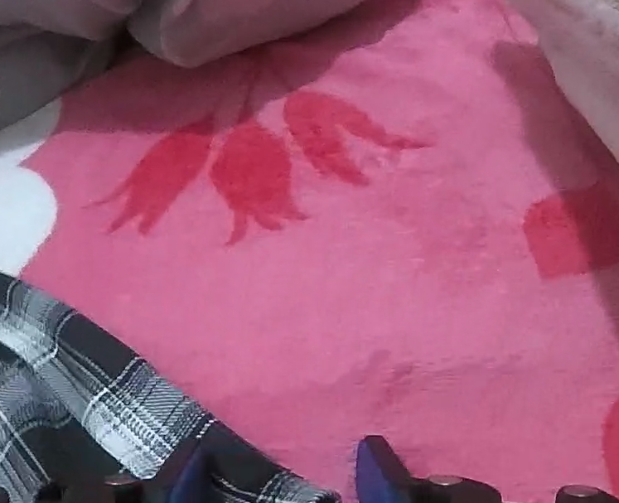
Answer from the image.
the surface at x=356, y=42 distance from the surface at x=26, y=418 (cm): 25
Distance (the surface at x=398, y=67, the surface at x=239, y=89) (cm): 8
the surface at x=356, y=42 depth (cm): 33
